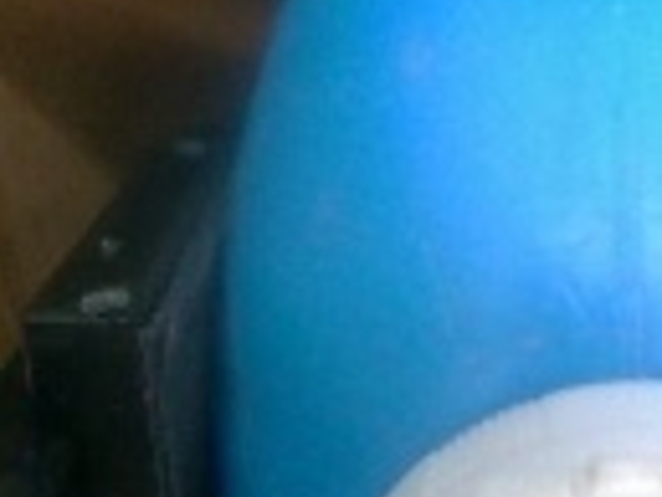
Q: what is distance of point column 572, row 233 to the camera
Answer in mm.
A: 70
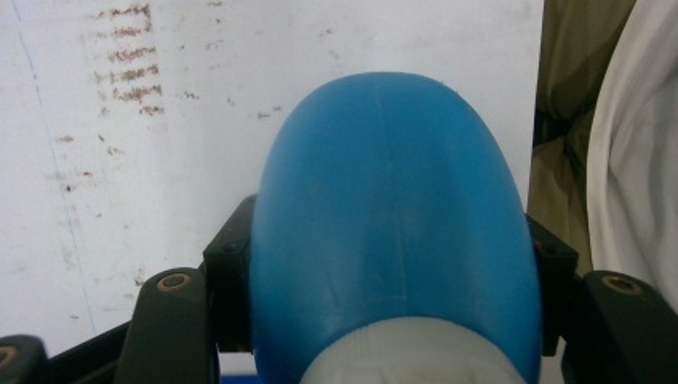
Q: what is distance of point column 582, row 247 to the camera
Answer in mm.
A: 310
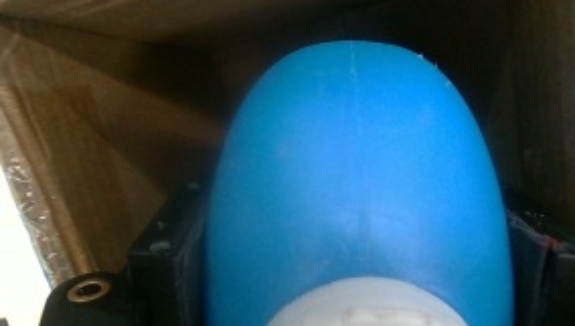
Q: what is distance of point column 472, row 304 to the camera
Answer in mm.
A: 70
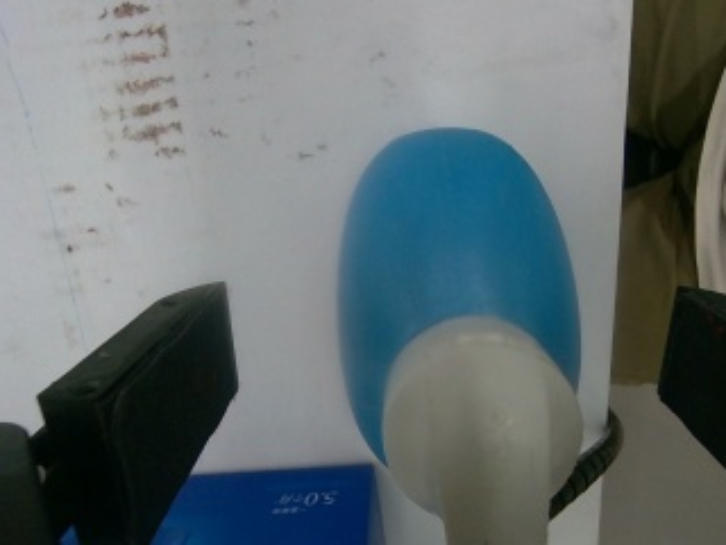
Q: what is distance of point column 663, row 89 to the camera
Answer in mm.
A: 346
